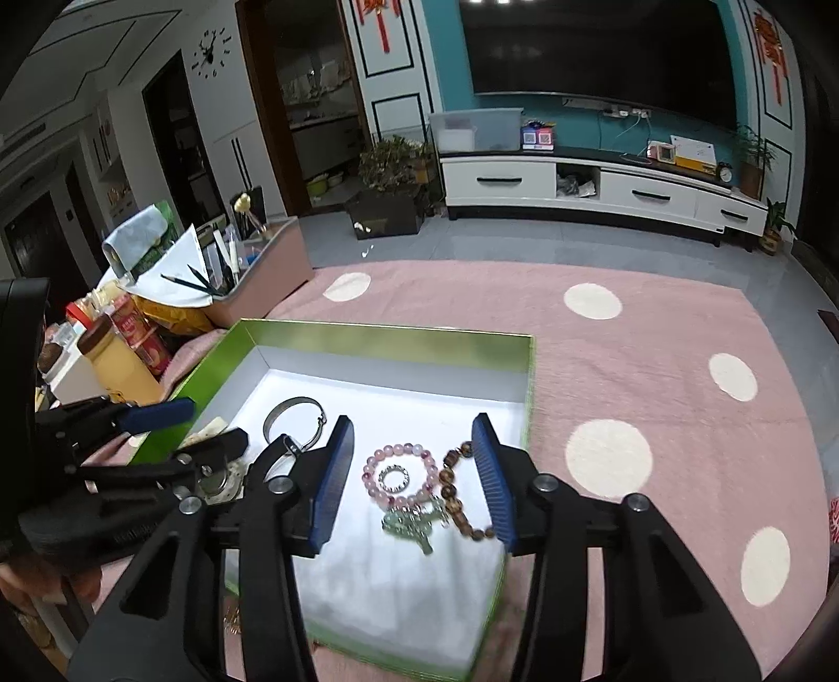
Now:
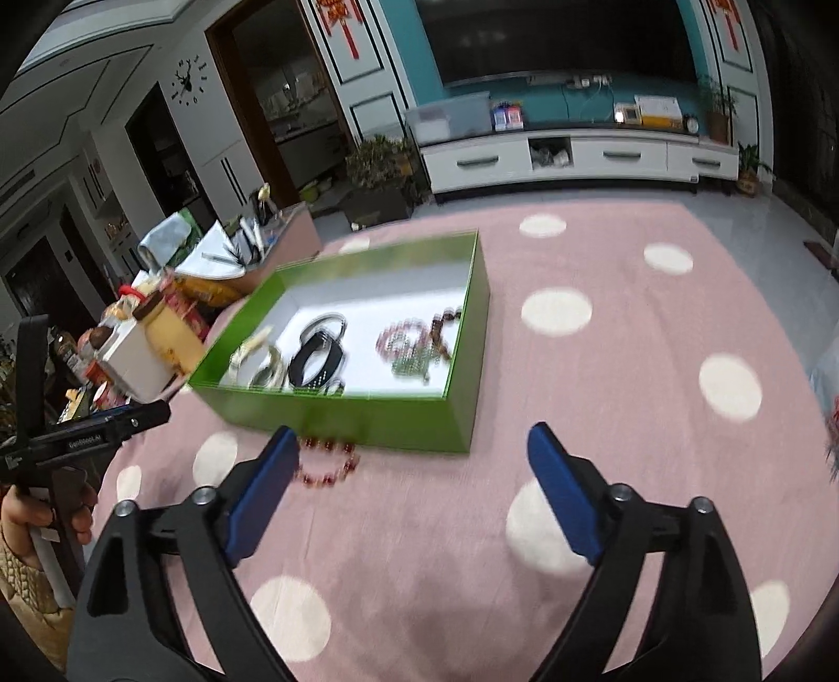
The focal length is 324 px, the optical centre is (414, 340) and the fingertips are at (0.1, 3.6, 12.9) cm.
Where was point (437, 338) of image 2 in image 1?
[449, 486]
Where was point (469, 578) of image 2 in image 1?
out of view
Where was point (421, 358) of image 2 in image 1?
[425, 515]
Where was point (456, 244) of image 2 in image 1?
[497, 346]
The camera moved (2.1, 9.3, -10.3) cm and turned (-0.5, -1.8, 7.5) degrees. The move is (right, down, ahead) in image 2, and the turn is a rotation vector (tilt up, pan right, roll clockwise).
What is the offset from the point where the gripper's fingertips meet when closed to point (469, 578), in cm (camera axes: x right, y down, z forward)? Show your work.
Same point in image 1: out of view, so can't triangulate
Depth ≈ 15.3 cm
Right of the camera ≈ 3.3 cm
Down from the camera ≈ 14.2 cm
Offset = (right, down, depth) − fingertips = (3.3, 14.2, 15.3) − (0.1, 3.6, 12.9) = (3.2, 10.6, 2.4) cm
Is that point where the fingertips would close? no
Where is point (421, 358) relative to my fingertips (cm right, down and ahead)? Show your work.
Same point in image 1: (425, 515)
Lens distortion: too large to triangulate
Depth ≈ 29.3 cm
Right of the camera = (x − centre x) × depth ÷ focal length = (421 − 414) × 29.3 ÷ 324 = 0.6 cm
Down from the camera = (y − centre y) × depth ÷ focal length = (358 − 340) × 29.3 ÷ 324 = 1.6 cm
Offset = (right, down, depth) − fingertips = (0.6, 1.6, 29.3) − (0.1, 3.6, 12.9) = (0.5, -2.0, 16.4) cm
Is that point where the fingertips would close? no
